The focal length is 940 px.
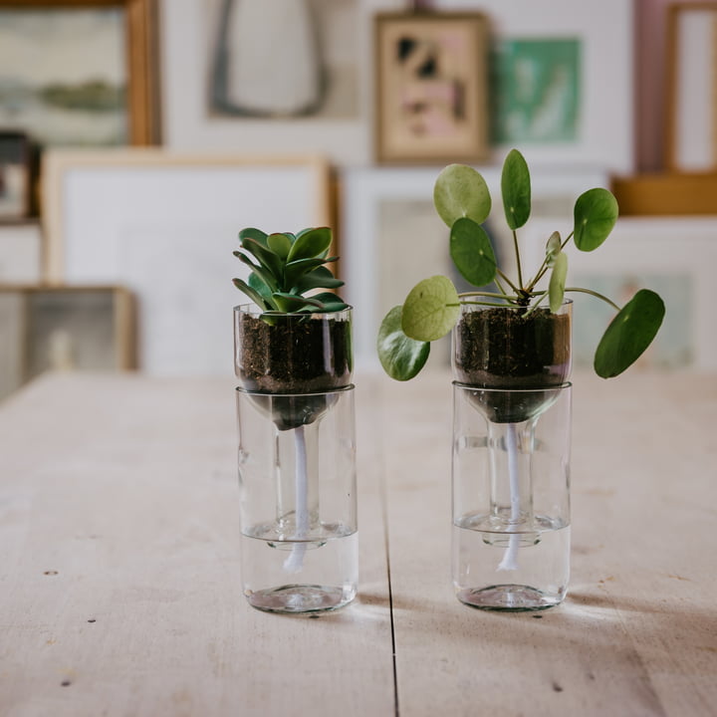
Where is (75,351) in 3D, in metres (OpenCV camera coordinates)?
(-0.87, -0.02, 2.87)

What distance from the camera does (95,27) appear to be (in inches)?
113

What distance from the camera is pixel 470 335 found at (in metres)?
0.60

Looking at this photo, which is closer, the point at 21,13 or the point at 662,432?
the point at 662,432

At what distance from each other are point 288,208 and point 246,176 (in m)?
0.16

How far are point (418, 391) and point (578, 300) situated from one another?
121 cm

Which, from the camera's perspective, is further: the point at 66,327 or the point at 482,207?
the point at 66,327

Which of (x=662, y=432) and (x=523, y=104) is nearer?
(x=662, y=432)

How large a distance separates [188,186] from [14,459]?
1804 mm

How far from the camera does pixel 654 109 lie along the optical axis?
2887 millimetres

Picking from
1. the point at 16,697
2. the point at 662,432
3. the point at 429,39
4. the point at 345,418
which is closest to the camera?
the point at 16,697

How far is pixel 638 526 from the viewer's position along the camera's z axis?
2.81ft

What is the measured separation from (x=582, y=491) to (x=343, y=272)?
1.95 metres

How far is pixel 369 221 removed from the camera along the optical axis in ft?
9.35

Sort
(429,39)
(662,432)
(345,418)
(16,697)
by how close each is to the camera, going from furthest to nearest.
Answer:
(429,39) > (662,432) > (345,418) > (16,697)

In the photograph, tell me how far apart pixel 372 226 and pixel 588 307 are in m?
0.69

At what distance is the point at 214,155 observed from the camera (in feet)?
9.26

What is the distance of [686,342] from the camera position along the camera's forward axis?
2.80 meters

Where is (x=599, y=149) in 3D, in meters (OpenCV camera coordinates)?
(0.73, -0.63, 2.83)

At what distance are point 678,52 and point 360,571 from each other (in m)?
2.52

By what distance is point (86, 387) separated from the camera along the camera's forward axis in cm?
179

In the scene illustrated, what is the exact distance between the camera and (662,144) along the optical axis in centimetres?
289

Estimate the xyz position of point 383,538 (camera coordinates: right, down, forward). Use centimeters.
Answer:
(2, 16, 83)
